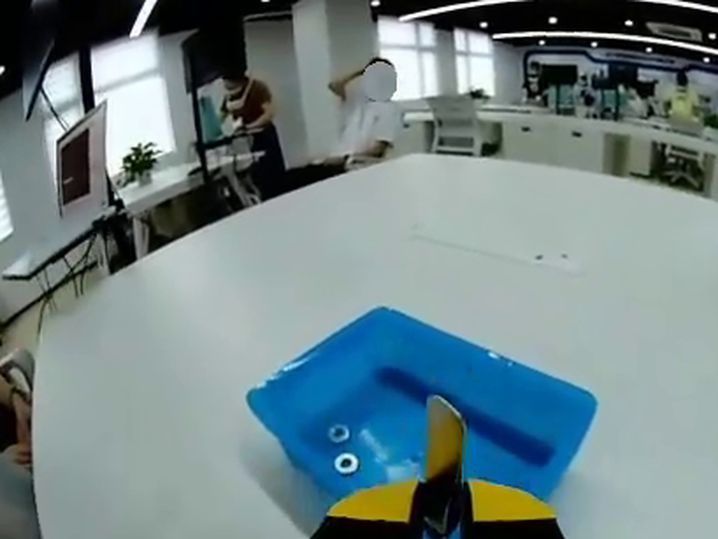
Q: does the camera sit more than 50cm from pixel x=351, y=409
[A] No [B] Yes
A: [A] No
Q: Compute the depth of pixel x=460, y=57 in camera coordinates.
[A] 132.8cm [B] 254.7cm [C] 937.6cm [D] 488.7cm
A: [D] 488.7cm
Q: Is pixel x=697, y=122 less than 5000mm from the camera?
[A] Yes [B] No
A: [A] Yes
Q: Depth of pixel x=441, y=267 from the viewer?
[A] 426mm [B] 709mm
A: [A] 426mm
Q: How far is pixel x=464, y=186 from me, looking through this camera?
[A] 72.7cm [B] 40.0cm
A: [A] 72.7cm
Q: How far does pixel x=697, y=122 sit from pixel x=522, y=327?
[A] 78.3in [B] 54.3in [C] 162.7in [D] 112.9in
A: [C] 162.7in
